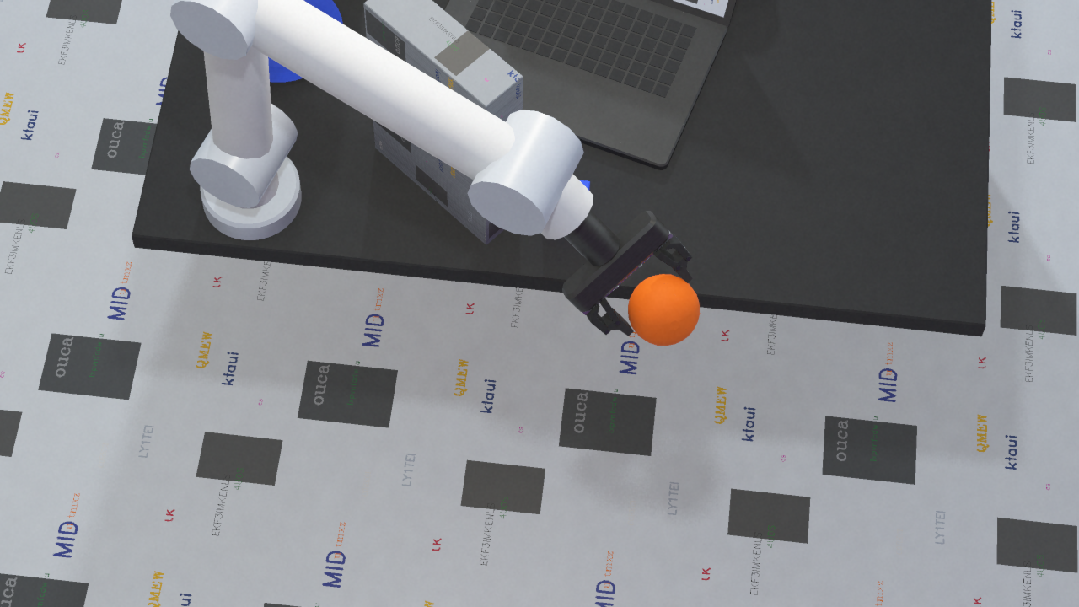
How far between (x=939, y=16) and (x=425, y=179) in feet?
2.25

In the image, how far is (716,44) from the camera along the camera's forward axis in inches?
110.79

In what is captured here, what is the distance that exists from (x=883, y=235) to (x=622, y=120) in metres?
0.34

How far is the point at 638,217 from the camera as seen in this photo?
2.45 meters

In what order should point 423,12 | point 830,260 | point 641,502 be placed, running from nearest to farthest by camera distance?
point 423,12 < point 830,260 < point 641,502

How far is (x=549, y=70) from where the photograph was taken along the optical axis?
9.156 feet

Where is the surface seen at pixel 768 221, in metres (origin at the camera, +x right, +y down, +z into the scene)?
(0.270, -0.097, 2.708)

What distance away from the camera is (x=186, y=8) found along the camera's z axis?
2.31 metres

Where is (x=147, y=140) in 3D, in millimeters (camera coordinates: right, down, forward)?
(-616, -257, 3616)

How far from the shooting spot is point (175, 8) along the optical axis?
2315mm

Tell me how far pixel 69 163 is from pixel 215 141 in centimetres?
109.5

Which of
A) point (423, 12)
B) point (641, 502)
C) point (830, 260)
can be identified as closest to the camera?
point (423, 12)

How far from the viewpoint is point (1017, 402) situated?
342.4cm

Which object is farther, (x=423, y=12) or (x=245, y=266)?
(x=245, y=266)

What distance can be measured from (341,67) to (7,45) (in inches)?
60.37

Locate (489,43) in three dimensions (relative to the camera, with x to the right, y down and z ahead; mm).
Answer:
(-61, -318, 2808)

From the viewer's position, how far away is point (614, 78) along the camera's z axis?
2.79 metres

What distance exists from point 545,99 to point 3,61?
4.153 ft

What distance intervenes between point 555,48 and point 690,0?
0.18m

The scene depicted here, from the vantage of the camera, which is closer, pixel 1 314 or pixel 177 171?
pixel 177 171

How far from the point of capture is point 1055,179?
11.854ft

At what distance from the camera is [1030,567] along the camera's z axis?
10.817 ft
